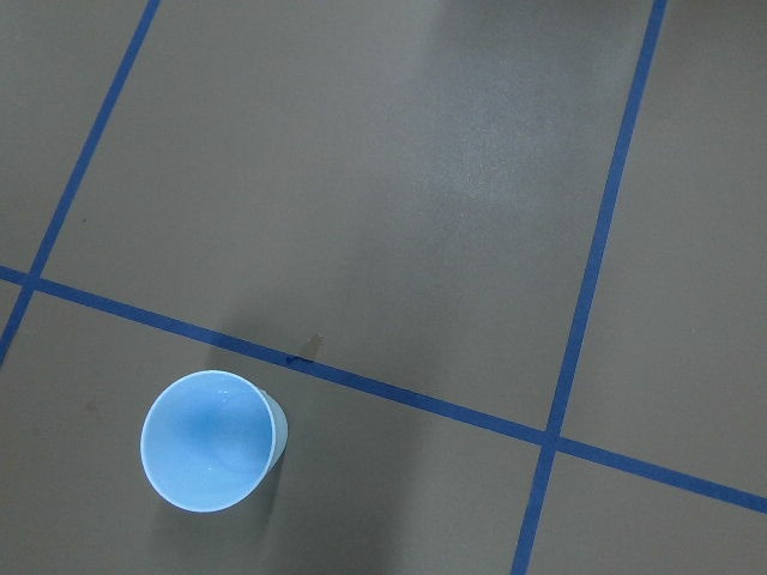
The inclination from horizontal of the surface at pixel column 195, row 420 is 84°.
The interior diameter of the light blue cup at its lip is 71 mm.
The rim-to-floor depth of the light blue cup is 80 mm.
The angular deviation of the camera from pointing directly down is 11°.
